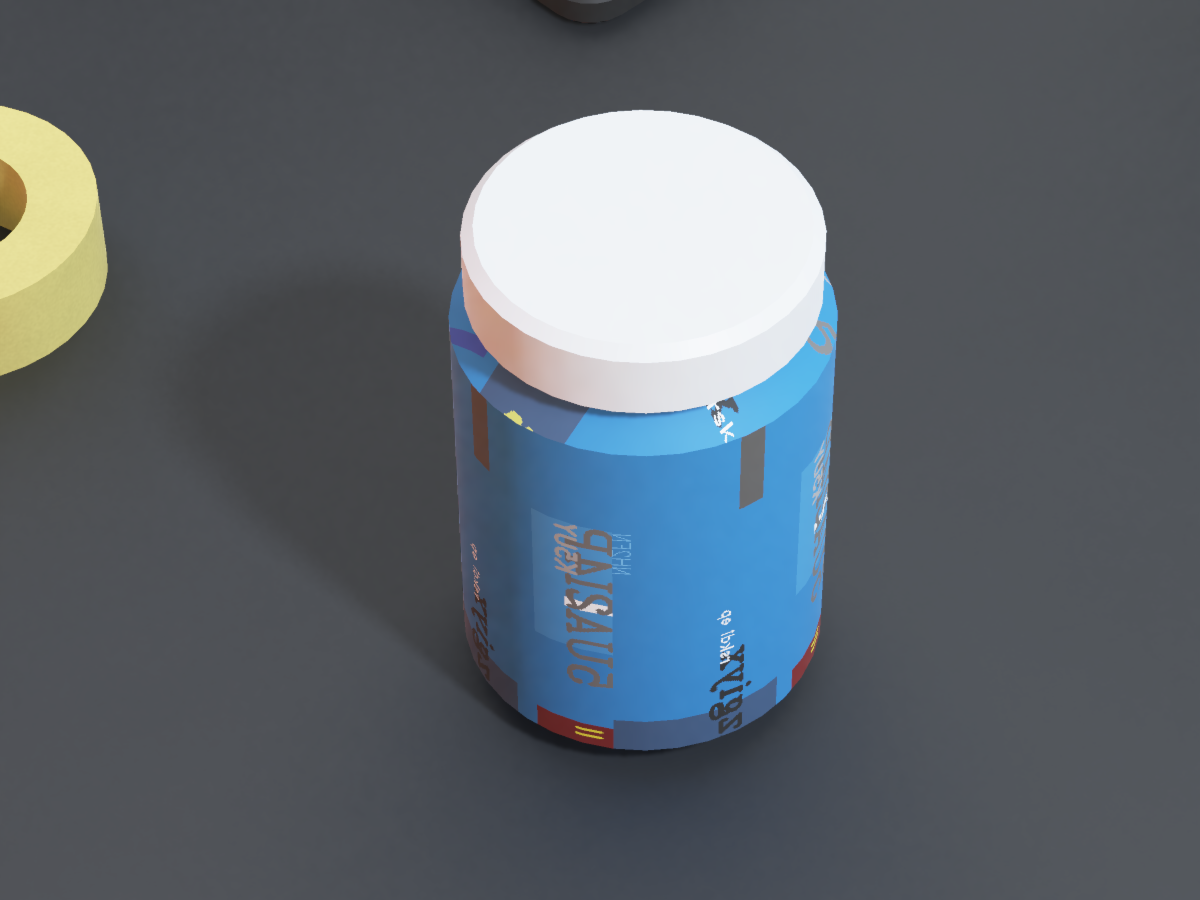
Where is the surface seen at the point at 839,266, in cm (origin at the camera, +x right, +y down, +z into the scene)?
(4.6, -3.6, 71.2)

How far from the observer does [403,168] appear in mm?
732

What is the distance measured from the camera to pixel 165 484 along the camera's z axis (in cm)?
67.3

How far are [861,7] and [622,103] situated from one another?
0.058 meters

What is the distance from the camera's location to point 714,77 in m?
0.750

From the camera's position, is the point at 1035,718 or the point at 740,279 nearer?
the point at 740,279

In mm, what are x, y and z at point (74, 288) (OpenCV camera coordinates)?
(-99, -31, 694)

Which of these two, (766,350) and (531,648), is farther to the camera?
(531,648)

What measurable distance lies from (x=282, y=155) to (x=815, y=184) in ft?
0.350

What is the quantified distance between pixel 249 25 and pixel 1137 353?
200mm

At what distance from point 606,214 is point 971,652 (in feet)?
0.386

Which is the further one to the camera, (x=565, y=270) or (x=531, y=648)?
(x=531, y=648)

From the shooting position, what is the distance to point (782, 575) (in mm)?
605

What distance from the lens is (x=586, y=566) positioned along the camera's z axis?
1.937 feet

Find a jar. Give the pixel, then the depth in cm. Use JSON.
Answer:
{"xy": [642, 427], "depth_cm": 56.9}

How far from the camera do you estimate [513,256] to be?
0.571 metres

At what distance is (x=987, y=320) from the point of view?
2.301 ft

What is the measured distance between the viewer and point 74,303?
69.6 cm
